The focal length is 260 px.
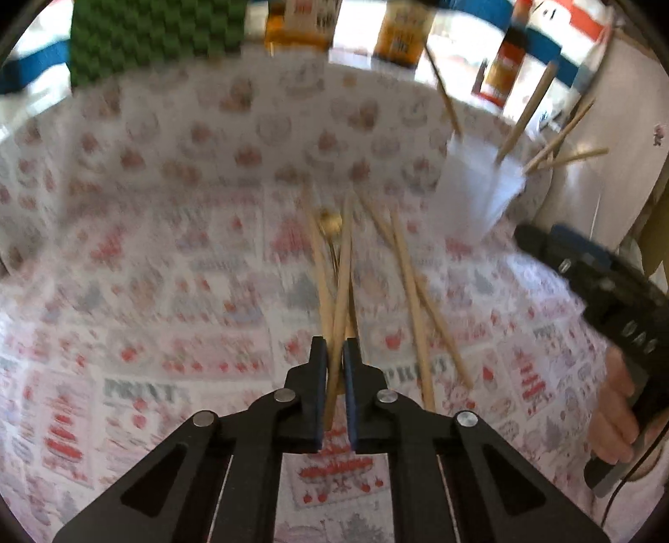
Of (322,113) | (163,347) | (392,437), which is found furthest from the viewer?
(322,113)

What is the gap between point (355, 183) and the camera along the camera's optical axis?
0.307 meters

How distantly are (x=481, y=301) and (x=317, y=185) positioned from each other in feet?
0.691

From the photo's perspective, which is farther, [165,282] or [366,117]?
[366,117]

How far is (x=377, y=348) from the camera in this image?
16.4cm

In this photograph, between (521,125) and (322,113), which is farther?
(322,113)

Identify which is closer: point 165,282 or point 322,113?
point 165,282

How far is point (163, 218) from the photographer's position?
207mm

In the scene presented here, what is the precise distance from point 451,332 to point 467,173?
0.491 feet

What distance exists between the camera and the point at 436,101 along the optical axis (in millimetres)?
243

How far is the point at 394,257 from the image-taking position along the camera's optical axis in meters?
0.229

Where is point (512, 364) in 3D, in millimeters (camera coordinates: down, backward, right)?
(77, -171, 149)

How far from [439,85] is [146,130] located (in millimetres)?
281

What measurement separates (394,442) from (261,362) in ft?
0.335

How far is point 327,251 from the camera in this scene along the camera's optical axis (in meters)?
0.197

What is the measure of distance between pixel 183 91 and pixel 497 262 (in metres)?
0.373

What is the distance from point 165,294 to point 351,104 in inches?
9.59

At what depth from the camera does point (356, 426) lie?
67 millimetres

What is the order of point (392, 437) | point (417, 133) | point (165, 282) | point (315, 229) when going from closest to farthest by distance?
point (392, 437), point (165, 282), point (315, 229), point (417, 133)

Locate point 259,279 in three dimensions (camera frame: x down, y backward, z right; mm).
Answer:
(6, -183, -54)

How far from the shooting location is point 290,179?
0.282m

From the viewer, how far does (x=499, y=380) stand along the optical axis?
160 mm

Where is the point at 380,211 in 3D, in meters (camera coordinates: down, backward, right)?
(-0.066, -0.277, 0.050)
